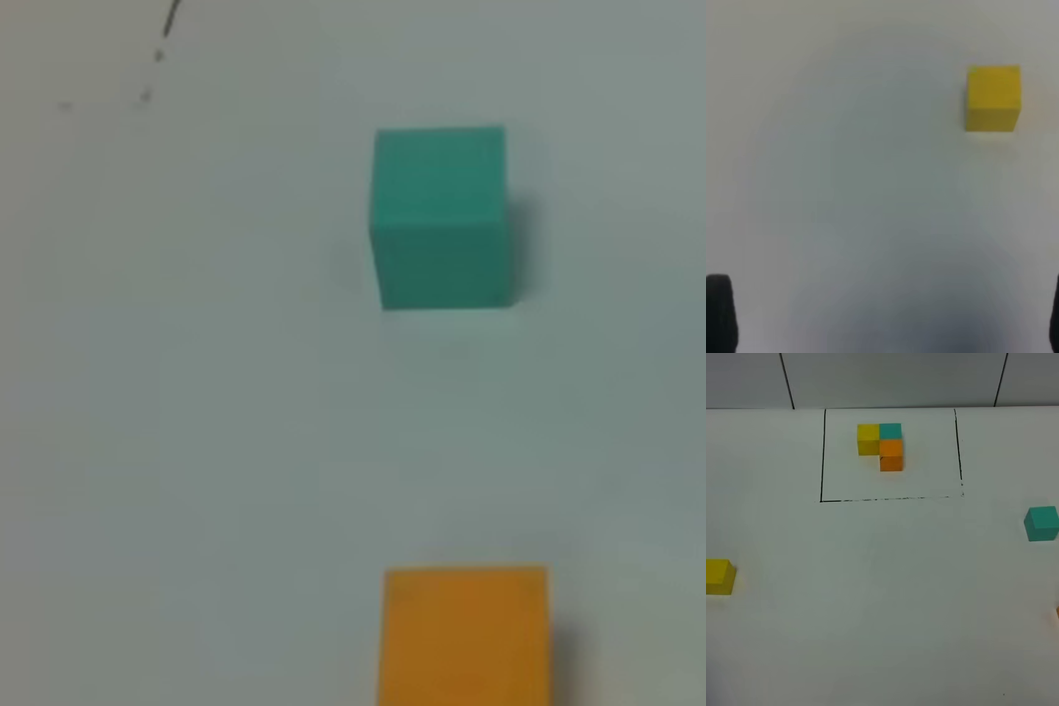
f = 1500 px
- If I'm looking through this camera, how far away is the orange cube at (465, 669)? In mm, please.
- 345 mm
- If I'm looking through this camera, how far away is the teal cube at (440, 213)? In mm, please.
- 444 mm
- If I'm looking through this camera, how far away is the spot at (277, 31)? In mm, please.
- 577 mm
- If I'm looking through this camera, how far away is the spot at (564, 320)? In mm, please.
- 464 mm
